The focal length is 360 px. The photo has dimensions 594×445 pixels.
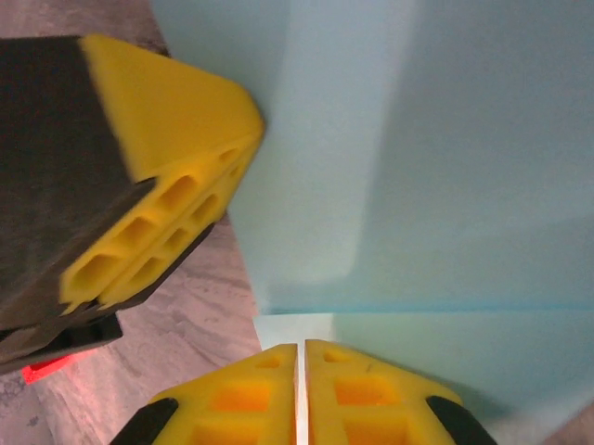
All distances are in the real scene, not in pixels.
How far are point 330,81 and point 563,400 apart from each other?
3.12 inches

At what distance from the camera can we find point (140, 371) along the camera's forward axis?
0.211 meters

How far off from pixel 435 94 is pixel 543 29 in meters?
0.018

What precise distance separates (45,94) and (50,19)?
0.145 metres

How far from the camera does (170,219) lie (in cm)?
8.6

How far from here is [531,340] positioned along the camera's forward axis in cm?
6.8

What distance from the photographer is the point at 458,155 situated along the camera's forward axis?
2.69 inches

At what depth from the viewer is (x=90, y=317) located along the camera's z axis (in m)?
0.098

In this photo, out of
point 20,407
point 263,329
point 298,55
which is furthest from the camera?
point 20,407

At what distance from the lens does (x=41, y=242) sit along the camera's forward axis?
64 millimetres

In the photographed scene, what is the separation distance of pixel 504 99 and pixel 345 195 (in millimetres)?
38

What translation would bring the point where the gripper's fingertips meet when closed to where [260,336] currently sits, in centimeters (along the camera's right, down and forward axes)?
(-1.3, 0.1, 2.4)

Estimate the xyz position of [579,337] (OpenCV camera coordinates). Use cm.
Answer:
(4.9, 2.0, 6.3)

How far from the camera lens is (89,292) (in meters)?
0.081

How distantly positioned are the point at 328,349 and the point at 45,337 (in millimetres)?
65

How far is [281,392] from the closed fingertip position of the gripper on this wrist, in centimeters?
2.7

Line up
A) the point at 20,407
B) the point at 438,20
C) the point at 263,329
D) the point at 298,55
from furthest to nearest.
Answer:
the point at 20,407 > the point at 263,329 > the point at 298,55 > the point at 438,20

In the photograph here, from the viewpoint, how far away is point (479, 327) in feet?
0.238

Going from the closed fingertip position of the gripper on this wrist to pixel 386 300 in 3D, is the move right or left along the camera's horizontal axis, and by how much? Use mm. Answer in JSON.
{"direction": "right", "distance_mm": 20}

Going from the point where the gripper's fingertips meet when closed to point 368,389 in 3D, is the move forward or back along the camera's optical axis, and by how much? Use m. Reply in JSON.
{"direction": "back", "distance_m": 0.022}

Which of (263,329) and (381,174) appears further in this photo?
(263,329)

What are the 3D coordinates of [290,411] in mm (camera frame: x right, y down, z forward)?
(-1, 33, 62)

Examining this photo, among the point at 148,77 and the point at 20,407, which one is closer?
the point at 148,77

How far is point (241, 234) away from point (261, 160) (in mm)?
27

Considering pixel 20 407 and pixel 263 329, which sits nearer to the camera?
pixel 263 329

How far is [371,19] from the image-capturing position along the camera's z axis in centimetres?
7.3

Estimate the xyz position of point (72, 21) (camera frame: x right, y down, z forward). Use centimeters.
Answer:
(-9.9, -8.9, 15.8)
